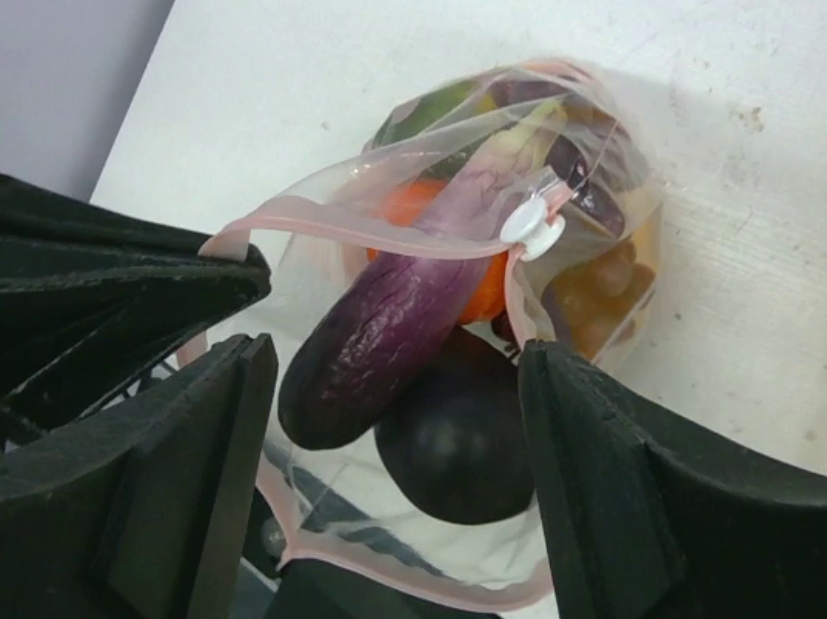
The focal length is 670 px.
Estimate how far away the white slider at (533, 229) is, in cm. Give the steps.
Physical span ~ 1.5 cm
Edge pixels: (514, 210), (550, 246)
Span in pixels = sqrt((550 - 514)**2 + (246 - 210)**2) = 51 px
Depth = focal length * physical span / span in pixels = 670 * 1.5 / 51 = 19.7 cm
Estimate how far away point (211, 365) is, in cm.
11.8
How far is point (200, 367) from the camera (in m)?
0.118
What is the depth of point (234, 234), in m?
0.203
